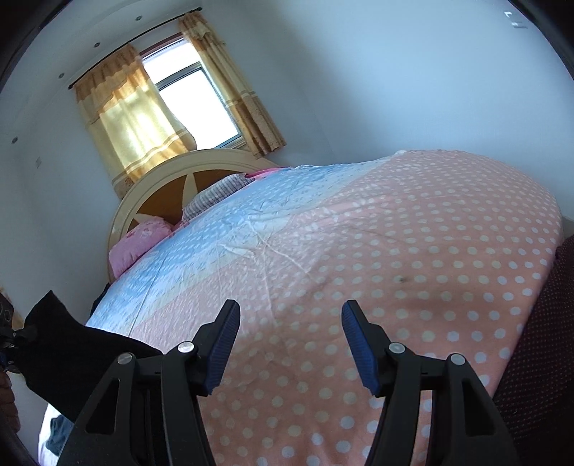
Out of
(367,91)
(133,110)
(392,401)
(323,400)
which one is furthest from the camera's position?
(133,110)

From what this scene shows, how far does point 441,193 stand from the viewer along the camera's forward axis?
0.865 ft

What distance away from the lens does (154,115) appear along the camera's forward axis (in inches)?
56.26

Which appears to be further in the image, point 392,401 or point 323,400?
point 323,400

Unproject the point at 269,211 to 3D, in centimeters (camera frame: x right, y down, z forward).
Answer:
(-6.0, -10.4, 64.3)

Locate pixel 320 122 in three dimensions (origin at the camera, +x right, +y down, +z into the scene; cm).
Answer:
(29.1, -116.5, 182.7)

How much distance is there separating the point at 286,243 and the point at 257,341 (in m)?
0.20

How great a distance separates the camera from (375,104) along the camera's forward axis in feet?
3.84

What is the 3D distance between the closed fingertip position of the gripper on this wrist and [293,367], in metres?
0.08

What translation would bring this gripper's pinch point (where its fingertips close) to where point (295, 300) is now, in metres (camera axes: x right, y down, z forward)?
(0.005, 0.022, 0.108)

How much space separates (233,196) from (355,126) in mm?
1078

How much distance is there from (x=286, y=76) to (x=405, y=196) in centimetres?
208.7

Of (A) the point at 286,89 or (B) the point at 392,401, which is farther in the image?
(A) the point at 286,89

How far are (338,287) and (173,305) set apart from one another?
0.36m

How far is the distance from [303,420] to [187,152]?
196.6 centimetres

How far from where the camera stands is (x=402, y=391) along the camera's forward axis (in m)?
0.05

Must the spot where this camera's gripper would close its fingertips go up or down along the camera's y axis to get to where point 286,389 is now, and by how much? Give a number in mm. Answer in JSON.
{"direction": "down", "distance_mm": 83}

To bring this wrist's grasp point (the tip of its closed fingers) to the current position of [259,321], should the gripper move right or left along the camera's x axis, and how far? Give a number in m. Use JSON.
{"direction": "left", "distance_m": 0.036}

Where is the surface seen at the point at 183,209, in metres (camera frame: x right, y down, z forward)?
(-0.914, -0.319, 1.727)

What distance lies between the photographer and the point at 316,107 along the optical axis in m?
1.72

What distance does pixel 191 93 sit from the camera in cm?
156.4

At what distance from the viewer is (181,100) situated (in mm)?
1556

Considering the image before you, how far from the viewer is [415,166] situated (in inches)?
15.19

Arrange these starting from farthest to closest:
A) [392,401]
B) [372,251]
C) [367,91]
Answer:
1. [367,91]
2. [372,251]
3. [392,401]

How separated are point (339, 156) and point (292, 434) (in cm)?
215.1

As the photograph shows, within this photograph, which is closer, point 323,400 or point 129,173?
point 323,400

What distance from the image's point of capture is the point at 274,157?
189.0cm
